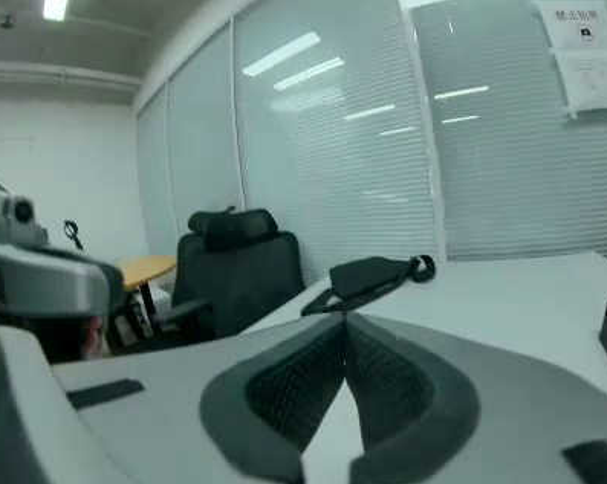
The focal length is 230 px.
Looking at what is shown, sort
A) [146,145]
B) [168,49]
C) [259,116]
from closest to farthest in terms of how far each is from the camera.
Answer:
[259,116] → [168,49] → [146,145]

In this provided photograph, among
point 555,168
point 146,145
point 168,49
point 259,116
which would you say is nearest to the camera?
point 555,168

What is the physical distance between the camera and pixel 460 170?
67.2 centimetres

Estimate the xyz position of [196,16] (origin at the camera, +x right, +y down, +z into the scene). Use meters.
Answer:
(-1.021, -1.835, 1.357)

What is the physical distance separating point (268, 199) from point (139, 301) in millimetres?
1333

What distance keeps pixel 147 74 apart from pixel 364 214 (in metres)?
3.01

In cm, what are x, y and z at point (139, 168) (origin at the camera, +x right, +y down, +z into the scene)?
(-203.7, -81.2, 252.4)

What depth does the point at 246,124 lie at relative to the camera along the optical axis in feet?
4.08

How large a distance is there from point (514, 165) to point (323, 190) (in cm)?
78.8

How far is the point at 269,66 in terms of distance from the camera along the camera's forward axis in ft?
3.44

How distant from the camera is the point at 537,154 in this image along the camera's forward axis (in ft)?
1.60

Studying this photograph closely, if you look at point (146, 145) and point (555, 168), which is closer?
point (555, 168)

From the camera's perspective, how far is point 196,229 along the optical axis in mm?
1350

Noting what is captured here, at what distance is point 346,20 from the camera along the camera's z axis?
73.7cm

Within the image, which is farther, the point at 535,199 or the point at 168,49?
the point at 168,49

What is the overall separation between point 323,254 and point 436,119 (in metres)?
0.78

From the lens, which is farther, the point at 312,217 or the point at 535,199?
the point at 312,217

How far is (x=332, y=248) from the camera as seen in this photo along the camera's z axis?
1085mm

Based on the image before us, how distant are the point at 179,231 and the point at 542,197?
8.096 feet

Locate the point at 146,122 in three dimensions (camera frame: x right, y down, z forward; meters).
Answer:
(-1.863, -1.268, 2.241)

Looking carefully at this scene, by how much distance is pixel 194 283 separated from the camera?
41.77 inches

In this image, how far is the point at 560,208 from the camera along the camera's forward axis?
47.9cm

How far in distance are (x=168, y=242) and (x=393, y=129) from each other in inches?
91.31
